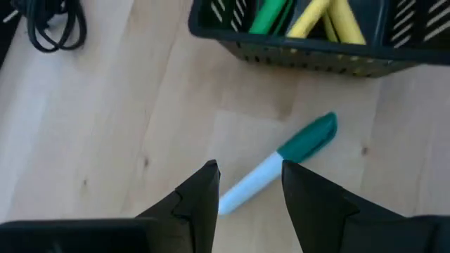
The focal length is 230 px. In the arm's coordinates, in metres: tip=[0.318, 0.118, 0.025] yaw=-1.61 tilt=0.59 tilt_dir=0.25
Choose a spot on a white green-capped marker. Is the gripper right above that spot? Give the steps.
White green-capped marker: pixel (314, 136)
Going straight down, the gripper lands at: (253, 170)
Error right in the image ≈ 0.036 m
Error up in the image ≈ 0.019 m
Image right, in the arm's axes = (cos(yaw), sin(yaw)) = (cos(-1.61), sin(-1.61)) = (-0.039, -0.999)
Image up, in the arm's axes = (-sin(yaw), cos(yaw)) = (0.999, -0.039)
Move = error right × image right + error up × image up = 0.036 × (-0.039, -0.999) + 0.019 × (0.999, -0.039) = (0.018, -0.037) m
New position = tip + move = (0.318, 0.118) + (0.018, -0.037) = (0.336, 0.081) m
Distance to move = √(0.018² + (-0.037)²) = 0.041 m
Lined up (within 0.02 m)? 0.041 ≥ 0.02, so no
